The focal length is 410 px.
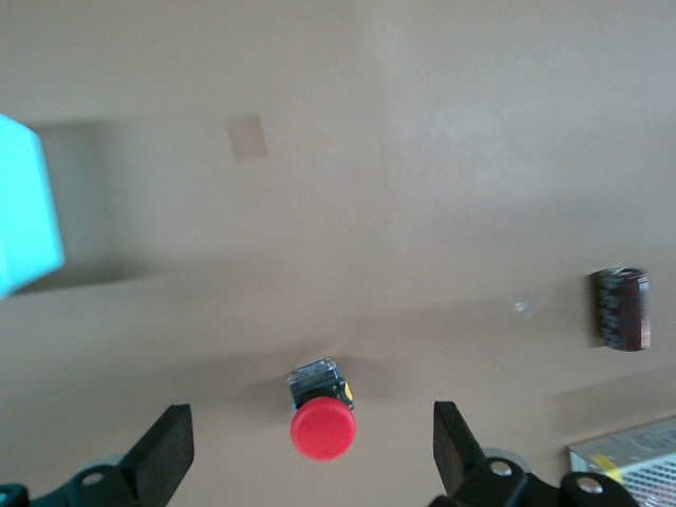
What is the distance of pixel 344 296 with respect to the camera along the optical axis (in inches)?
12.06

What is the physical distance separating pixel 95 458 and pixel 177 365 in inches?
3.62

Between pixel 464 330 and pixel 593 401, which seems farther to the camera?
pixel 593 401

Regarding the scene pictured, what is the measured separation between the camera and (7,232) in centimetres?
22.2

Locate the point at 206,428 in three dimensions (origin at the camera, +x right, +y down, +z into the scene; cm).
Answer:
(-10.1, 12.8, 30.5)

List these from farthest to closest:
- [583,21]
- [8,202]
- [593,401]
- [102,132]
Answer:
[593,401], [583,21], [102,132], [8,202]

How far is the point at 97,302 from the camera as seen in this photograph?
284 mm

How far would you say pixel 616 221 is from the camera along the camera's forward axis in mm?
328

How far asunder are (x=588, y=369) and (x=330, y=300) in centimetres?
22.8

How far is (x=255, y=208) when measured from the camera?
29.0 centimetres

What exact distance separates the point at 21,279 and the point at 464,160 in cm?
29.6

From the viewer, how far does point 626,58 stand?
0.31 meters

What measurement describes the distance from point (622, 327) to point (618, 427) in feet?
0.33

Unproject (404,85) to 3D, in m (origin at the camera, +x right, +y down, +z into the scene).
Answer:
(0.045, -0.124, 0.292)

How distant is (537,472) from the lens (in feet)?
1.14

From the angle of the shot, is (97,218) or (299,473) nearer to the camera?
(97,218)

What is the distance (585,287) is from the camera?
332mm
